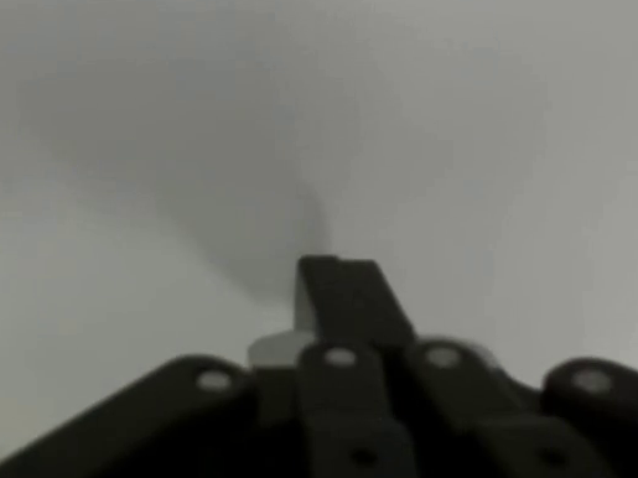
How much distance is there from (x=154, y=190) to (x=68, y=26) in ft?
0.12

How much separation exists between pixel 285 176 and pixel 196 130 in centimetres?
1.9

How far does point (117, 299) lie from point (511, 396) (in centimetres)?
8.6

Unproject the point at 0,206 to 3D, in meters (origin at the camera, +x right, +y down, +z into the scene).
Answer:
(-0.063, -0.006, 0.172)

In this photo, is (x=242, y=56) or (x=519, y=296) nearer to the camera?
(x=242, y=56)

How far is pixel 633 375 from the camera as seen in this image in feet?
0.42

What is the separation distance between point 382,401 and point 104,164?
0.264 ft

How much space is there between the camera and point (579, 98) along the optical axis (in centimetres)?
17.9

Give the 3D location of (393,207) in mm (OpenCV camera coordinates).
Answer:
(14, -6, 181)

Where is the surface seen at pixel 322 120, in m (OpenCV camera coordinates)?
(0.000, -0.023, 0.175)

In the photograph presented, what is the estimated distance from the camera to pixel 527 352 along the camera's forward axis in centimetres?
19.3

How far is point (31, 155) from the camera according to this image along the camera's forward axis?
170 mm

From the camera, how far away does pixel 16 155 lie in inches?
6.68

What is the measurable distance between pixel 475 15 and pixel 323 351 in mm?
75

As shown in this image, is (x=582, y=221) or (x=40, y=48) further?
(x=582, y=221)

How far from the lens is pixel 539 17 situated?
174 millimetres

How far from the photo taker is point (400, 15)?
17.0 centimetres

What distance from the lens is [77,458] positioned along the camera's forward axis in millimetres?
102

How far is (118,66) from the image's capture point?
0.548 feet

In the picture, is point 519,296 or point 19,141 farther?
point 519,296
